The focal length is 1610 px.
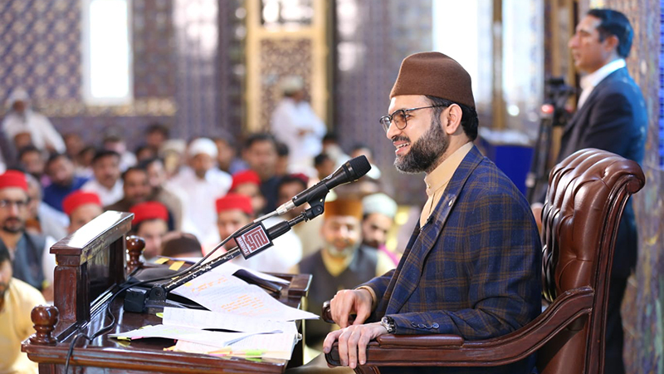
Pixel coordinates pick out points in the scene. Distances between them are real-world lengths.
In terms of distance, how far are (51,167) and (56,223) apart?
9.99ft

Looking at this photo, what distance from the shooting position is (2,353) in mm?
5949

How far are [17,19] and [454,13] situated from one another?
6.25 metres

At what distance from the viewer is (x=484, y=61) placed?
15805 mm

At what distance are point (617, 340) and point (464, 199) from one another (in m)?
2.31

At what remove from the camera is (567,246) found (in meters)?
3.66

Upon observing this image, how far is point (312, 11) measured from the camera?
19.9 metres

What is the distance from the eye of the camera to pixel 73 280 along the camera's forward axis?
11.3 ft

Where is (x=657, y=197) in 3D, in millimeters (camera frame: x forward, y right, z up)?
(5824, 1177, -37)

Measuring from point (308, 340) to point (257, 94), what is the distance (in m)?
14.5

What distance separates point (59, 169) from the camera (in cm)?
1343

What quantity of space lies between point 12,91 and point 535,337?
1803 cm

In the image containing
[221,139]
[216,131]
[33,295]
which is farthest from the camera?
[216,131]

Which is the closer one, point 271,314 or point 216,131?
point 271,314

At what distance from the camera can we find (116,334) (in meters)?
3.38

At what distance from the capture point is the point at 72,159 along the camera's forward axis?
1769cm

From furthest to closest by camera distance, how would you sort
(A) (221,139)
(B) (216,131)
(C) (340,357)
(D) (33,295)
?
(B) (216,131) > (A) (221,139) > (D) (33,295) > (C) (340,357)

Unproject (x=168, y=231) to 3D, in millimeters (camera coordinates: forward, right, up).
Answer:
(9805, -997, -270)

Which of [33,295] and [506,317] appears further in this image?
[33,295]

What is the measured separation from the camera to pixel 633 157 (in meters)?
5.96

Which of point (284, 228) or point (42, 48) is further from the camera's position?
point (42, 48)

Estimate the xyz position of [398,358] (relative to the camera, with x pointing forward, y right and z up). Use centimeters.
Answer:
(326, 14, -35)

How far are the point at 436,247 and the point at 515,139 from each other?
8744mm
